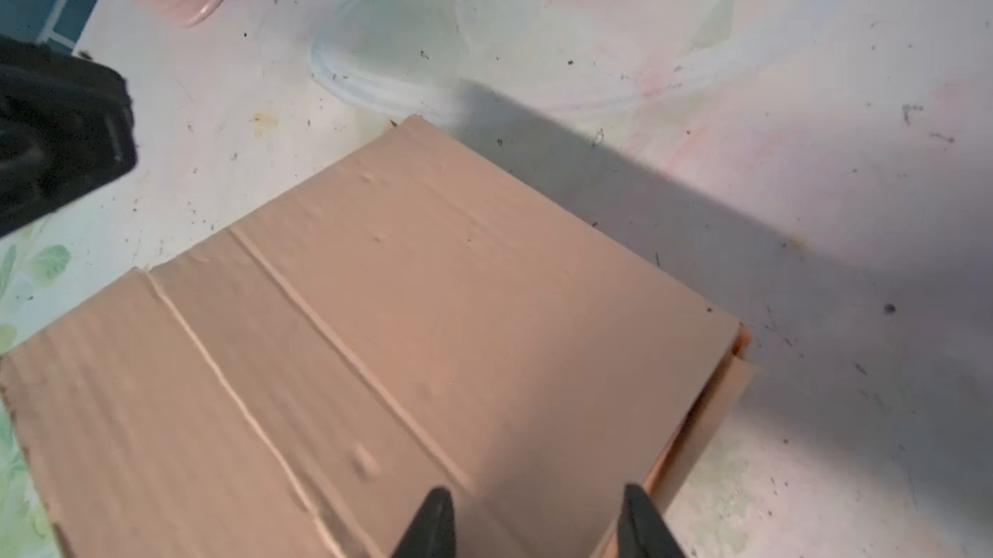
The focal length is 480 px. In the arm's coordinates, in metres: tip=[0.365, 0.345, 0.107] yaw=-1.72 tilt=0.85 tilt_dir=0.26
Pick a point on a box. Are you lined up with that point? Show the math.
Box: at (410, 334)
Where the gripper would land if it went straight down: (543, 501)
Offset right in the picture ≈ -0.041 m
Offset up in the picture ≈ 0.035 m
Picture right, in the arm's axes = (cos(yaw), sin(yaw)) = (cos(-1.72), sin(-1.72)) = (-0.149, -0.989)
Picture up, in the arm's axes = (-sin(yaw), cos(yaw)) = (0.989, -0.149)
Move = offset right × picture right + offset up × picture up = -0.041 × (-0.149, -0.989) + 0.035 × (0.989, -0.149) = (0.041, 0.035) m
Target = tip + move = (0.365, 0.345) + (0.041, 0.035) = (0.406, 0.380) m
Distance to move = √(0.041² + 0.035²) = 0.054 m
Lined up (within 0.02 m)? 0.054 ≥ 0.02, so no
